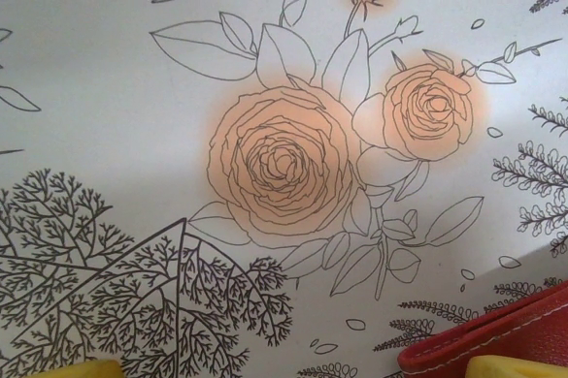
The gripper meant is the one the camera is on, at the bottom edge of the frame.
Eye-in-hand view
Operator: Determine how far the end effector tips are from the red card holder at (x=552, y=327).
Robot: approx. 6.3 centimeters
